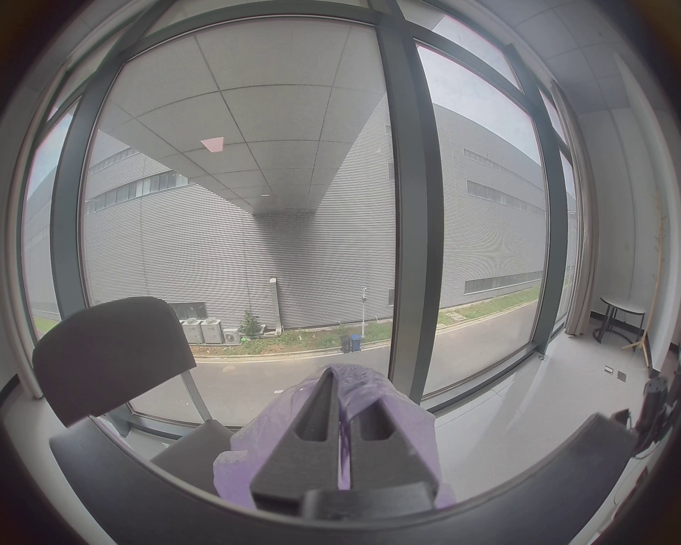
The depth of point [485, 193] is 713 mm.
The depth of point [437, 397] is 808 mm.
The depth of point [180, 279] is 528 mm.
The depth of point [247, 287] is 574 mm.
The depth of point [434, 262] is 510 mm.
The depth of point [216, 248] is 534 mm.
